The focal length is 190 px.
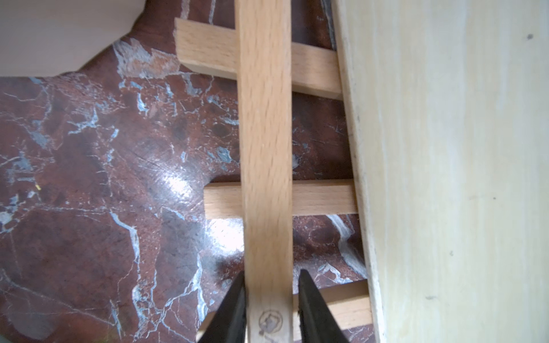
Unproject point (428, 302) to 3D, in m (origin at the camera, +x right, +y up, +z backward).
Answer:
(0.087, -0.068, -0.106)

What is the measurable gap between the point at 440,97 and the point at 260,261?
0.11 metres

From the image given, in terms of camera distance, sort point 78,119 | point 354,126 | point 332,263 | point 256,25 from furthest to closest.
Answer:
1. point 332,263
2. point 78,119
3. point 354,126
4. point 256,25

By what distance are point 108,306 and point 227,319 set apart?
0.454 feet

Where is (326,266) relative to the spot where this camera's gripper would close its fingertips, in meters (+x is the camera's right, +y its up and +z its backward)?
(0.041, -0.018, -0.052)

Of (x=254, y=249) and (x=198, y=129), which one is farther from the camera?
(x=198, y=129)

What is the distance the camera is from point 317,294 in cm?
7.6

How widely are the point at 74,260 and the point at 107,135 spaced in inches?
3.41

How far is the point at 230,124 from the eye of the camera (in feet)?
0.40

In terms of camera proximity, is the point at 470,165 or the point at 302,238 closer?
the point at 470,165

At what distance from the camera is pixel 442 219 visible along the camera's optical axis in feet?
0.34

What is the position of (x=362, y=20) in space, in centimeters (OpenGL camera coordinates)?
(4.3, 6.7, -9.2)

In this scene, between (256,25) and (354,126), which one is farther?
(354,126)

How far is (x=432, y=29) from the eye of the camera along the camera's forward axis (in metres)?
0.09

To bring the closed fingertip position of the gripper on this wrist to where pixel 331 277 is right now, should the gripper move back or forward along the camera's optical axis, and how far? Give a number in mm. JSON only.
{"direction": "forward", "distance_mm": 55}

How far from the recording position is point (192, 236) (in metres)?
0.14

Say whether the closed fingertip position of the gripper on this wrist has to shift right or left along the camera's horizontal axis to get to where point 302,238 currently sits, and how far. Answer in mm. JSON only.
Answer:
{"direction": "right", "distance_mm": 22}

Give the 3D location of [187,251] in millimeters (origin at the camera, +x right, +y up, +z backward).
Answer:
(-61, -54, -137)

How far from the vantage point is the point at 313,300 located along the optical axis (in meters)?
0.07

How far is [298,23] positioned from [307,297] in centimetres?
13.3

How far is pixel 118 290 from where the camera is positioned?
139 mm

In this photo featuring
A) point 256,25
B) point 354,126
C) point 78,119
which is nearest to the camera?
point 256,25

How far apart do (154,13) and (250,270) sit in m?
0.14

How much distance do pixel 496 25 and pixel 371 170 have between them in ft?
0.31

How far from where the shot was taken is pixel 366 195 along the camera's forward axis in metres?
0.10

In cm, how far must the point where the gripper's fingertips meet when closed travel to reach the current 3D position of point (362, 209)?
5.7

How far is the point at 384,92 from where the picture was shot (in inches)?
3.69
